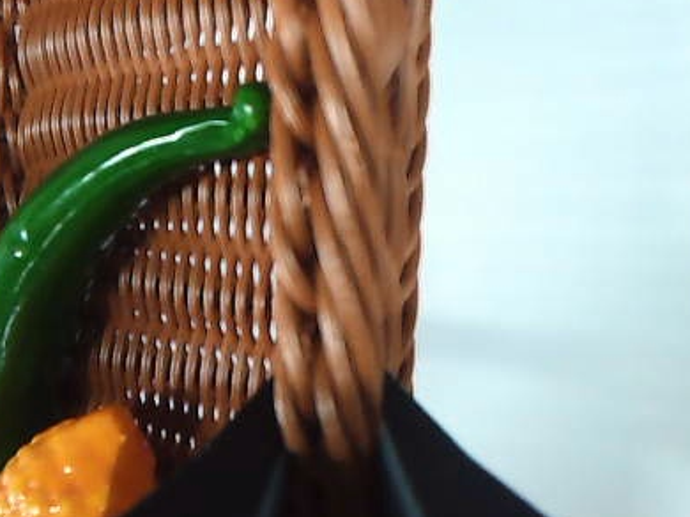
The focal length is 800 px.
Of the point at (643, 123) and the point at (108, 418), which has the smaller depth? Reply in plain English.
Between the point at (643, 123) and the point at (108, 418), the one that comes first in depth is the point at (108, 418).
Let me know the depth of the green cucumber seen at (32, 284). Reply in plain English.
From the lens, the green cucumber seen at (32, 284) is about 19.5 centimeters away.
Depth of the corn seen at (69, 478) from the viewer? Reply in plain English.
The estimated depth of the corn seen at (69, 478) from the camera is 17.8 centimeters.
Which lies at a shorter distance from the camera: the point at (99, 305) or the point at (393, 358)? Reply in plain English.
Looking at the point at (99, 305) and the point at (393, 358), the camera sits closer to the point at (393, 358).
